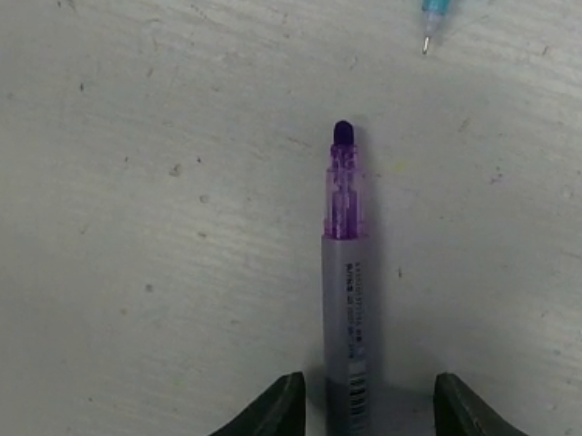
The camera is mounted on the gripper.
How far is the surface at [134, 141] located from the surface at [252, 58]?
~0.035 metres
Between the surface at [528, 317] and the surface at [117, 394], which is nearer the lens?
the surface at [528, 317]
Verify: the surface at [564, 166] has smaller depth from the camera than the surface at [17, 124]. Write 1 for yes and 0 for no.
1
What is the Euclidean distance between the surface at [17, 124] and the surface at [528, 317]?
~0.132 metres
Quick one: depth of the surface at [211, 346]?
~0.157 metres
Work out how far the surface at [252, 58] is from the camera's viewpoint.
~0.144 metres
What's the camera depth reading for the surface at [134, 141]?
~0.154 metres
